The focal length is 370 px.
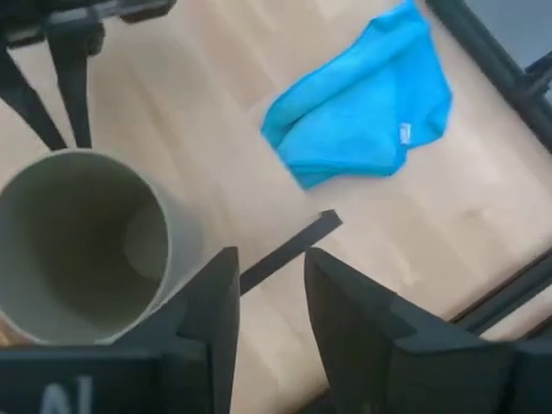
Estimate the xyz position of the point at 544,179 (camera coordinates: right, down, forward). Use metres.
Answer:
(0.288, -0.029, 0.433)

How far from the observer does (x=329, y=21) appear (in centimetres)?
43.6

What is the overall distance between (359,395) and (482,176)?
418 mm

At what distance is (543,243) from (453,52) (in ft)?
0.749

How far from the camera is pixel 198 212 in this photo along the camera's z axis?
10.64 inches

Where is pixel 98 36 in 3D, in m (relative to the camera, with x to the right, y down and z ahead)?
(-0.103, -0.099, 0.208)

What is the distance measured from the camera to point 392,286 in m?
0.414

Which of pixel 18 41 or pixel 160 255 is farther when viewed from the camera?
pixel 160 255

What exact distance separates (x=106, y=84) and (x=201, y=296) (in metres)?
0.259

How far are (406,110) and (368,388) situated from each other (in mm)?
384

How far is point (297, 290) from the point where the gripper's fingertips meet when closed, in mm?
310

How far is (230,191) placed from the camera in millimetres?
272

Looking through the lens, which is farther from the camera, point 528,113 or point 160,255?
point 528,113

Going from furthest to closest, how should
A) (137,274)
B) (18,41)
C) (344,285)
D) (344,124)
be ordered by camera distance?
(344,124) → (137,274) → (18,41) → (344,285)

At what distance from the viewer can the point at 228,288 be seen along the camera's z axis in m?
0.079

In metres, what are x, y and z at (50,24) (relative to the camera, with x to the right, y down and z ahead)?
(-0.115, -0.093, 0.181)

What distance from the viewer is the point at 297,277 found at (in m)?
0.412

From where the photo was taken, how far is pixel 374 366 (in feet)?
0.214

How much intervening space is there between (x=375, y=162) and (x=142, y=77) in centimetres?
23.9

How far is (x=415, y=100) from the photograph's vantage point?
41.8 cm

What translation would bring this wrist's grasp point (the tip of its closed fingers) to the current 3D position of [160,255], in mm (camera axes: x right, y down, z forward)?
(-83, 17, 154)

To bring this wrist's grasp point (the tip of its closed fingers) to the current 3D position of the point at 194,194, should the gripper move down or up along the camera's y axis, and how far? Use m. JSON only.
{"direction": "up", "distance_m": 0.027}

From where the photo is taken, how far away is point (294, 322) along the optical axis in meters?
0.408

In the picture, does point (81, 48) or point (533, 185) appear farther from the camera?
point (533, 185)

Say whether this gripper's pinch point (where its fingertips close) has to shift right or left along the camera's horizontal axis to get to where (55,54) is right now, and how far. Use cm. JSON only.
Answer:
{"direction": "left", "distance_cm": 11.7}

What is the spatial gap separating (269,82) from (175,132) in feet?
0.617

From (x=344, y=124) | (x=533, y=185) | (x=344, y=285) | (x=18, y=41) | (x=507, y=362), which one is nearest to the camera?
(x=507, y=362)
